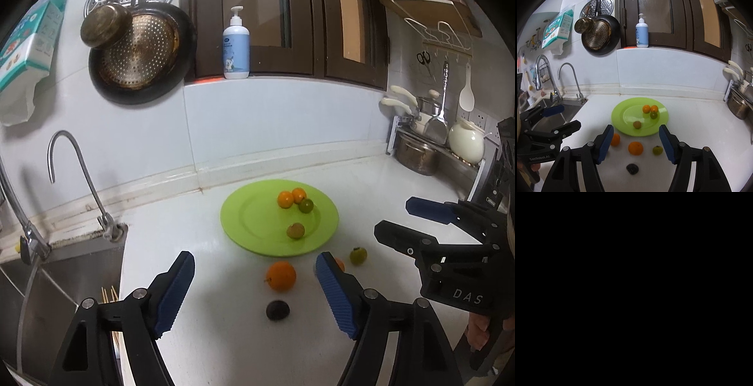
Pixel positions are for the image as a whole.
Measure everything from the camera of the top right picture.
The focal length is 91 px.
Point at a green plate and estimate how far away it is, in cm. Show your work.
Location: (620, 116)
Edge pixels: (611, 117), (668, 117)
Apparent span = 668 - 611 = 57 px
Actual span ~ 21.4 cm
Distance from the camera = focal length * actual span / apparent span = 91 * 21.4 / 57 = 34.2 cm
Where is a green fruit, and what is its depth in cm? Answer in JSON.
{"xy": [653, 115], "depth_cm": 32.5}
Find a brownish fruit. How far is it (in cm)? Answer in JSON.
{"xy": [637, 124], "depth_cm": 28.8}
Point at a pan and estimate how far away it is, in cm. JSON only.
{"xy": [601, 37], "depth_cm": 31.2}
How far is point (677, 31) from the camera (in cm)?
33.5
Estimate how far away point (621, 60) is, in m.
0.414
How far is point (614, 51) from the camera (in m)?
0.388
